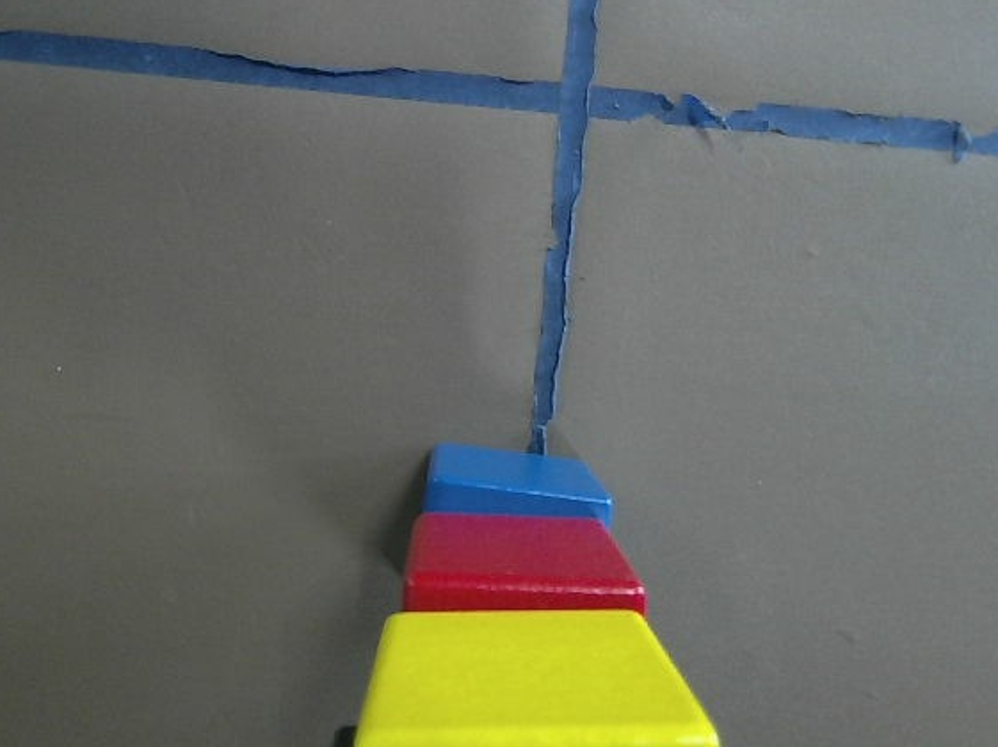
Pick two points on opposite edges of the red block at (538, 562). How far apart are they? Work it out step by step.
True size ≈ 4.8 cm
Edge pixels: (408, 560), (629, 564)
Size in the image = √((629 − 408)² + (564 − 560)²) = 221 px
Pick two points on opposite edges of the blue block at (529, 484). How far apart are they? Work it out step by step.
True size ≈ 4.9 cm
Edge pixels: (429, 477), (608, 491)
Size in the image = √((608 − 429)² + (491 − 477)²) = 180 px
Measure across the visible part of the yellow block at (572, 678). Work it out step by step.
True size ≈ 5.2 cm
Edge pixels: (372, 678), (682, 678)
Size in the image = 682 − 372 = 310 px
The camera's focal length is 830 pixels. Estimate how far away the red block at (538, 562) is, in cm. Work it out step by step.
Depth = focal length × true size ÷ size in the image = 830 × 4.8 ÷ 221 = 18.0 cm
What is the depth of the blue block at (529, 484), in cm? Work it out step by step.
Depth = focal length × true size ÷ size in the image = 830 × 4.9 ÷ 180 = 22.6 cm
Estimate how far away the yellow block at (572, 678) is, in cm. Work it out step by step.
Depth = focal length × true size ÷ size in the image = 830 × 5.2 ÷ 310 = 13.9 cm
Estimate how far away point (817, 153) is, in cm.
26.5
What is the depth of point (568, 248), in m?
0.264
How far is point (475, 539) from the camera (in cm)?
19.3
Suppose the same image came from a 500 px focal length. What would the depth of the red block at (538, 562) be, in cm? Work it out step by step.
Depth = focal length × true size ÷ size in the image = 500 × 4.8 ÷ 221 = 10.9 cm
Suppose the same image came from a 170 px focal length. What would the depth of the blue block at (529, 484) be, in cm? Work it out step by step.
Depth = focal length × true size ÷ size in the image = 170 × 4.9 ÷ 180 = 4.6 cm
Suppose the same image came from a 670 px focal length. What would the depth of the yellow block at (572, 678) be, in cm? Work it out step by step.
Depth = focal length × true size ÷ size in the image = 670 × 5.2 ÷ 310 = 11.2 cm
